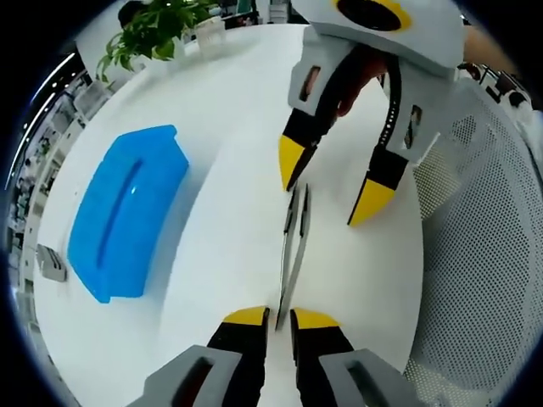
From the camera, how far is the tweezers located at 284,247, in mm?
About 138 mm
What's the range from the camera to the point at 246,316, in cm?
About 8.9 cm
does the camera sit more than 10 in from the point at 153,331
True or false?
False
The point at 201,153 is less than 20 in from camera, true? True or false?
True
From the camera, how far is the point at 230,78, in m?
About 0.250 m
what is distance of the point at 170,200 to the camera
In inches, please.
About 6.1 in
